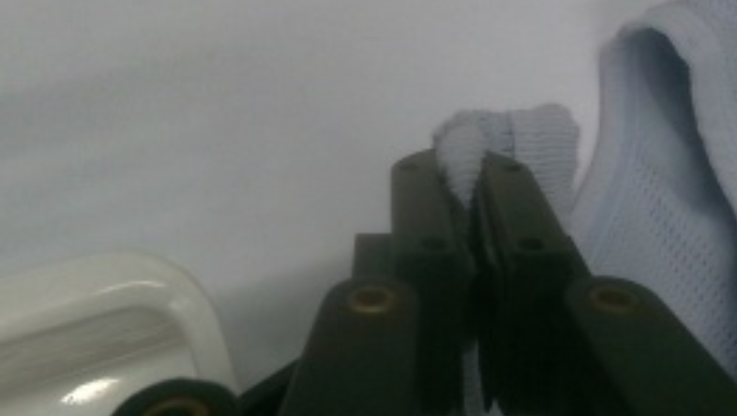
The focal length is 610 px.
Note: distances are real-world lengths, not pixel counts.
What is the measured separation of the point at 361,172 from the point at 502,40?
0.072 meters

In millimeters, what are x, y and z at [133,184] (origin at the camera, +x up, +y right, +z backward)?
(8, -70, -187)

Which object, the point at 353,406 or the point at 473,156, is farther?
the point at 473,156

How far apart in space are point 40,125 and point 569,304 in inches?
6.68

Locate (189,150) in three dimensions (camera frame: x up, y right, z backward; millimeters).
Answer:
(18, -55, -191)

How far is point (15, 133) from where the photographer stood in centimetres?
18.3

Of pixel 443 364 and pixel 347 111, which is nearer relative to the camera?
pixel 443 364

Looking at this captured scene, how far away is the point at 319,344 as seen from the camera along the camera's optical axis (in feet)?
0.219

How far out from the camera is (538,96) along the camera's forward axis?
0.215 m

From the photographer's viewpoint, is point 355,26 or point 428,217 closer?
point 428,217

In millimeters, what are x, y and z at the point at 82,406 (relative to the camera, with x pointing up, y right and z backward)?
(-54, -78, -175)

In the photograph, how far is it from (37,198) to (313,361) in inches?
5.89

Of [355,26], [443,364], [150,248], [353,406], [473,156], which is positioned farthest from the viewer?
[355,26]

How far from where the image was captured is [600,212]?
204mm

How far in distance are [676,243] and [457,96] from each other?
8.9 centimetres

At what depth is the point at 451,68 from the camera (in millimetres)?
211

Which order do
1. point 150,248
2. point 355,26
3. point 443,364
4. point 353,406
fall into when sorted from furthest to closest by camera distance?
point 355,26, point 150,248, point 443,364, point 353,406

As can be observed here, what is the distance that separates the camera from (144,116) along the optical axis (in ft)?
0.625

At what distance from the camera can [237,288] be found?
188 millimetres

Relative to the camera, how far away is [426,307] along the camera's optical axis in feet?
0.271

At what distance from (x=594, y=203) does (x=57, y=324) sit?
166 millimetres

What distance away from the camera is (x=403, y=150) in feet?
0.667
